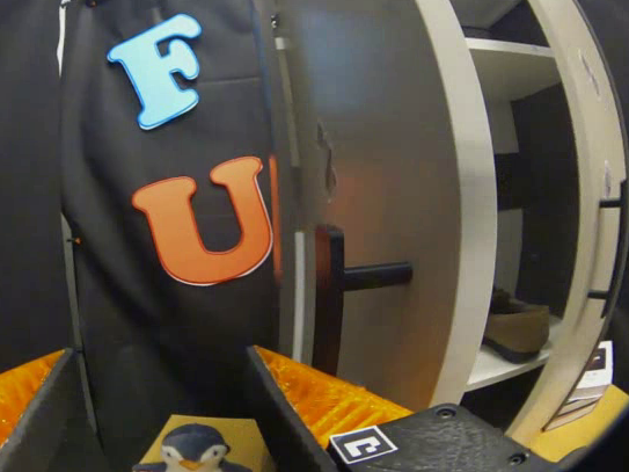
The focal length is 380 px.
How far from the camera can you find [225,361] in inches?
36.31

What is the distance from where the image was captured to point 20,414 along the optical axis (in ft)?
0.225

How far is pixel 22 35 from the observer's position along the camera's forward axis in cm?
54.5

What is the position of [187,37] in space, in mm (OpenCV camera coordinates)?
(-304, -606, 821)

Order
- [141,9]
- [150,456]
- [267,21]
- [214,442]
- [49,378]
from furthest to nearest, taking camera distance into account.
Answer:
[141,9] → [150,456] → [214,442] → [267,21] → [49,378]

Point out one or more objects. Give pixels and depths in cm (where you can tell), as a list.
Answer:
- toy penguin (190, 469): 47.1 cm
- brown shoe (520, 328)

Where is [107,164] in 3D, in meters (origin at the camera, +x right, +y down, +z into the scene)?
(-0.512, -0.202, 0.802)

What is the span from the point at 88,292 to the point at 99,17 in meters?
0.910

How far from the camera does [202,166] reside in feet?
2.838

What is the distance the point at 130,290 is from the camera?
32.97 inches

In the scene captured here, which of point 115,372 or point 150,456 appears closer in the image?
point 150,456

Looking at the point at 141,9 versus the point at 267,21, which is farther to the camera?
the point at 141,9

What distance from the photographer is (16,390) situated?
0.081 meters

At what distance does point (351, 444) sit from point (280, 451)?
31 millimetres

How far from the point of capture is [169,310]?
0.879 meters

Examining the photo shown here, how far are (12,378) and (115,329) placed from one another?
2.951 feet

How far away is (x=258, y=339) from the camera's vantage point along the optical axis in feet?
3.027

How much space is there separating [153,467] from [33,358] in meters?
0.419
